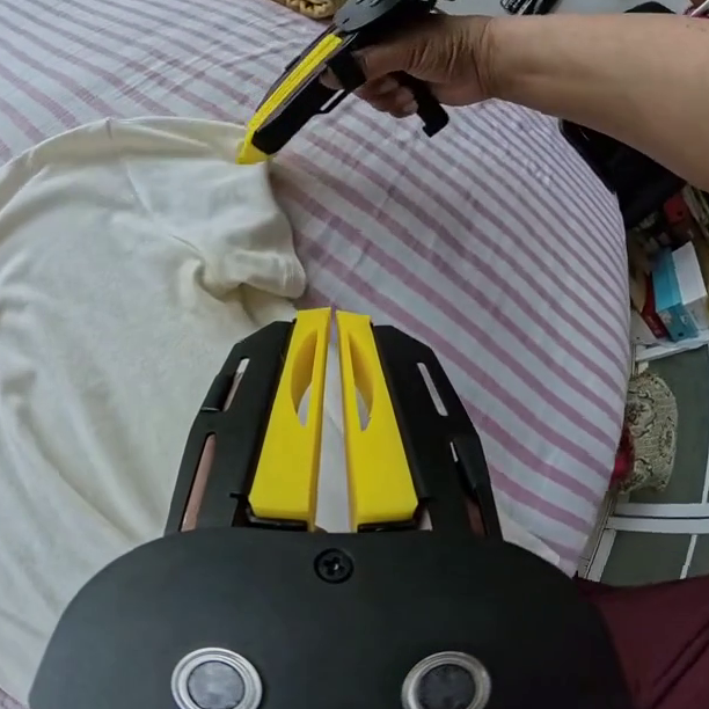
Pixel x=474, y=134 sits 41 cm from the camera.
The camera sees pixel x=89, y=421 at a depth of 18 cm.
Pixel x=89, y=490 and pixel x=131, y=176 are 27 cm apart.
